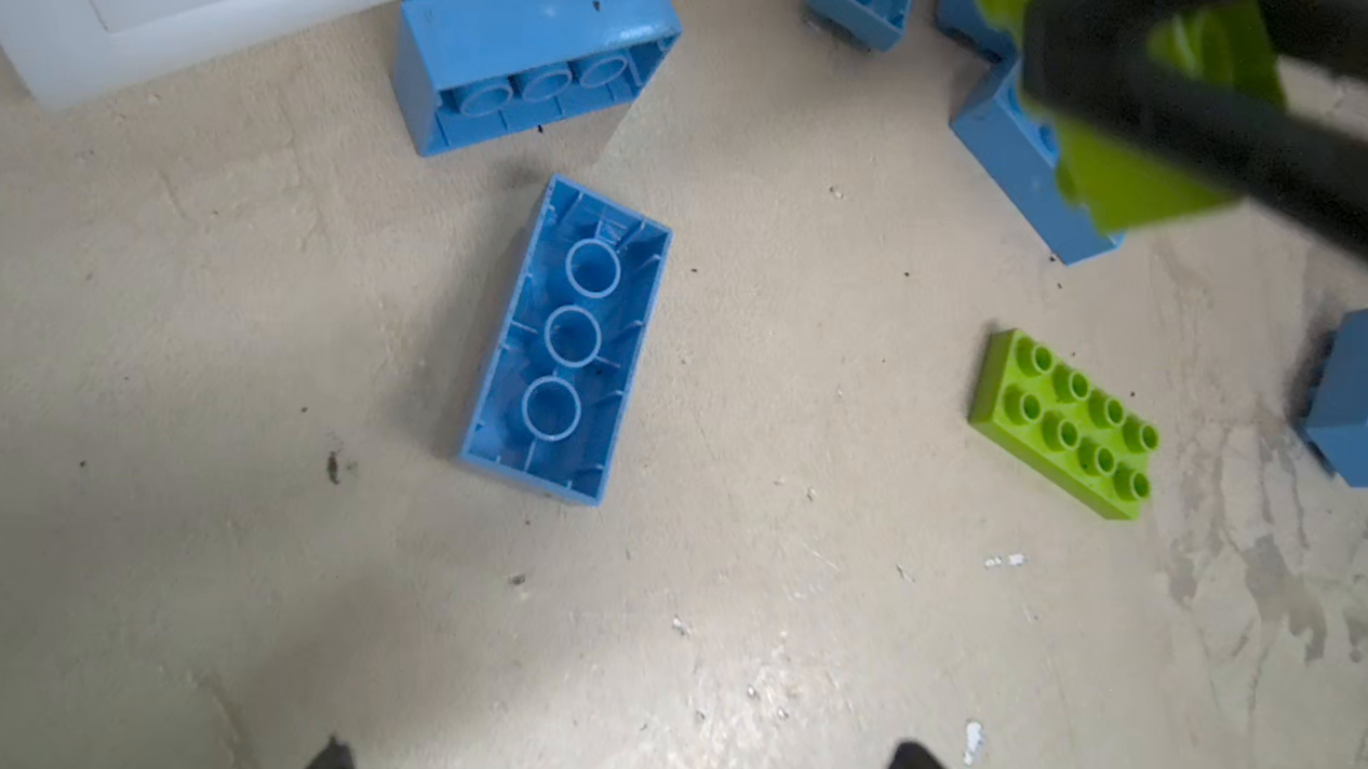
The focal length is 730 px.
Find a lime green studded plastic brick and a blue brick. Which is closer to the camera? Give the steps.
Lime green studded plastic brick: pixel (1046, 416), depth ≈ 22.5 cm
Blue brick: pixel (557, 379), depth ≈ 15.9 cm
Depths: 15.9 < 22.5
Closer: blue brick
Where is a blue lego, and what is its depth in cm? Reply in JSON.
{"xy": [513, 55], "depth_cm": 15.8}
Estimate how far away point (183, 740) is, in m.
0.142
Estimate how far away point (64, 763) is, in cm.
13.5
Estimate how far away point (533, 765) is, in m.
0.164
